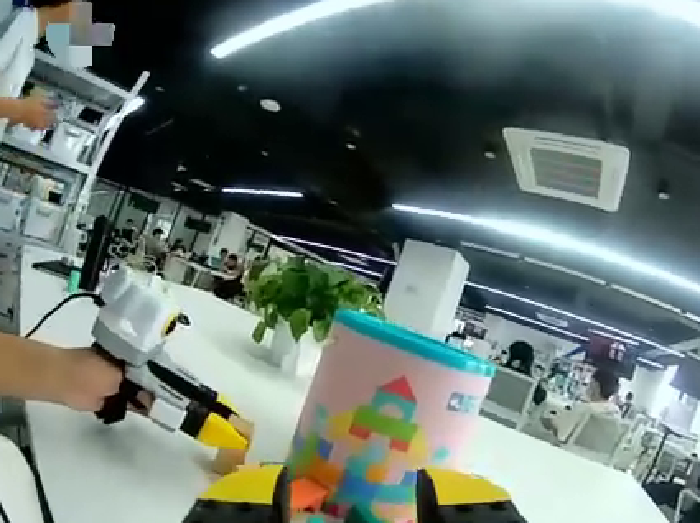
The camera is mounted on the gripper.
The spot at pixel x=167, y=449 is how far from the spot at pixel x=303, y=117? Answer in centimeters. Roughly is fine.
368 cm
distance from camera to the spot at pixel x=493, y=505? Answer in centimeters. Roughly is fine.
7 cm
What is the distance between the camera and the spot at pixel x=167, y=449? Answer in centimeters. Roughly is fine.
29 cm
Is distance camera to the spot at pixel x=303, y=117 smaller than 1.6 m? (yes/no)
No
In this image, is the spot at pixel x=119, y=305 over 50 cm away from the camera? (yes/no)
No
